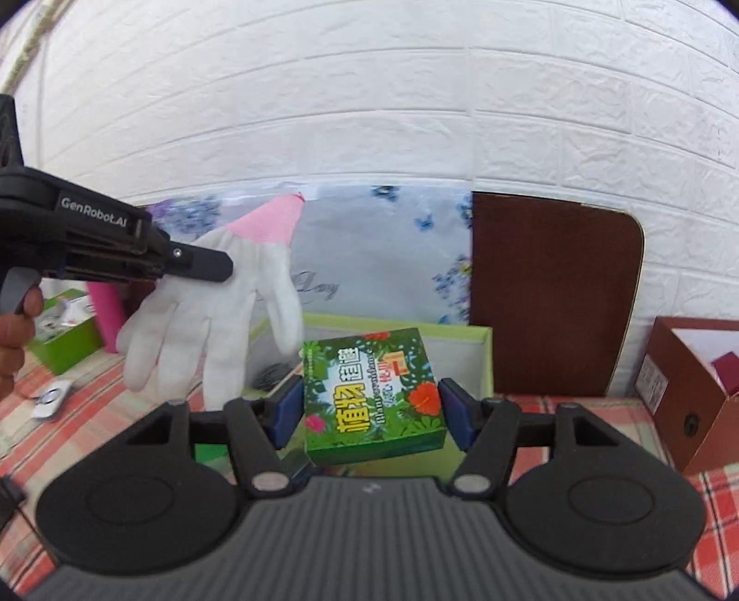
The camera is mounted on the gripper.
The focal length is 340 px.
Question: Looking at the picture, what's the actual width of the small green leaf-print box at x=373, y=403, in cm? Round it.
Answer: 5 cm

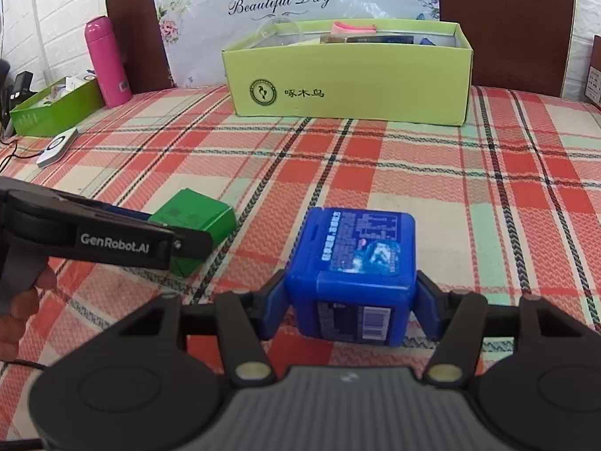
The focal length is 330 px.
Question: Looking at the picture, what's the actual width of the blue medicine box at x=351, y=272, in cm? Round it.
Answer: 5 cm

